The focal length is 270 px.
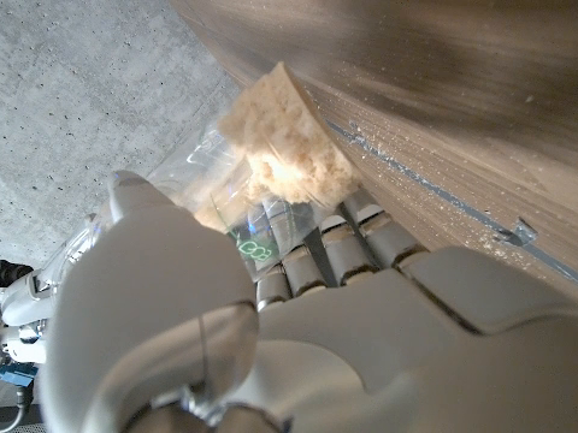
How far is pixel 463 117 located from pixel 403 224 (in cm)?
35.0

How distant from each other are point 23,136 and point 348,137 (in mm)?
791

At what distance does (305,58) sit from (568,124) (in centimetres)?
19.6

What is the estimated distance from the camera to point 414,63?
0.147 metres

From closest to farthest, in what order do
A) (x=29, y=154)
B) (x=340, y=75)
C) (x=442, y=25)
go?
1. (x=442, y=25)
2. (x=340, y=75)
3. (x=29, y=154)

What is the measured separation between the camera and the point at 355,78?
210mm

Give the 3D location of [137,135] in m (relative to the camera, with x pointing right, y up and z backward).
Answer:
(-0.444, 0.218, -0.756)

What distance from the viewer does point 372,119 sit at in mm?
243

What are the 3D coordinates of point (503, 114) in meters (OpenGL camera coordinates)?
(0.096, 0.042, -0.130)

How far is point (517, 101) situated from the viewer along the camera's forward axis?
0.119 m

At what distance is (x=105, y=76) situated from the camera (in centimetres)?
65.0

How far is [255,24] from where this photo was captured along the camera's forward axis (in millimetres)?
285

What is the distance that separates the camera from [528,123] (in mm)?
124

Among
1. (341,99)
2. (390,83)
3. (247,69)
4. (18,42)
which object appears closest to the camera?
(390,83)

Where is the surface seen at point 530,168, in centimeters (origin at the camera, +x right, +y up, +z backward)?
(11.9, 2.1, -14.4)

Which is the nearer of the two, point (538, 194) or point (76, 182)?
point (538, 194)

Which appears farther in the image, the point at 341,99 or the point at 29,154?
the point at 29,154

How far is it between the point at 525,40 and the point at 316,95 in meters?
0.229

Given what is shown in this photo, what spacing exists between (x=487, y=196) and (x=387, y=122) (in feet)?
0.284

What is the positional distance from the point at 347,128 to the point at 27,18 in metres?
0.725

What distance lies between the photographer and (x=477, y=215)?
229mm

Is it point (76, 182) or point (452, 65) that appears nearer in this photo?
point (452, 65)

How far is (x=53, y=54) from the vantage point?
0.582 meters
